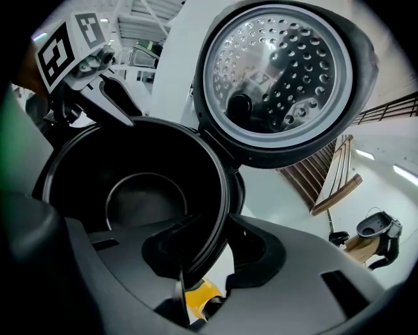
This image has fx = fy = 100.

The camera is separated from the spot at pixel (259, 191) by 141 cm.
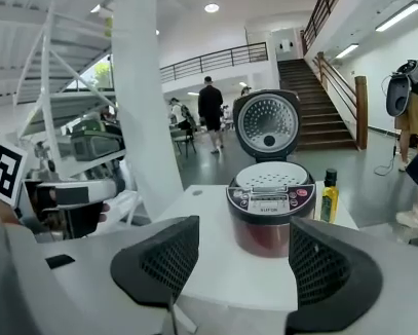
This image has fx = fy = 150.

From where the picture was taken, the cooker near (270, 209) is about 31 cm away.
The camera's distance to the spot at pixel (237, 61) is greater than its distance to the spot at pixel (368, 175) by 379 cm.
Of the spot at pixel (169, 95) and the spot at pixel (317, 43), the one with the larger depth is the spot at pixel (169, 95).
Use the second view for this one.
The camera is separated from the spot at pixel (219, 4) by 389 cm.
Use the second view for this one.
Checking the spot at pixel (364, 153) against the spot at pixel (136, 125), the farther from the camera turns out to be the spot at pixel (364, 153).
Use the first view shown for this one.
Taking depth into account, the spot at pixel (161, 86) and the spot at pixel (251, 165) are 84 cm apart.
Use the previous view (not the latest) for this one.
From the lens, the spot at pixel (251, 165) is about 15 cm away.
